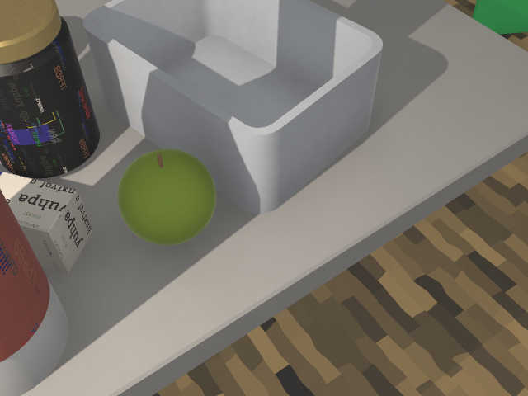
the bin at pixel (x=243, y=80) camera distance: 499mm.
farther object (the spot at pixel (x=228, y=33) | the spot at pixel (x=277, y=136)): The spot at pixel (x=228, y=33).
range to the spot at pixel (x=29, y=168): 419mm.
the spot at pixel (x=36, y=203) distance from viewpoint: 362mm.
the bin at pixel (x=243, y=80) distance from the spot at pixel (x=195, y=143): 113mm.
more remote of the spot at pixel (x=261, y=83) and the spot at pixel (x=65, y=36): The spot at pixel (x=261, y=83).
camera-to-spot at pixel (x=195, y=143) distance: 408mm.
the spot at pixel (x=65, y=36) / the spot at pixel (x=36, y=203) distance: 108mm.
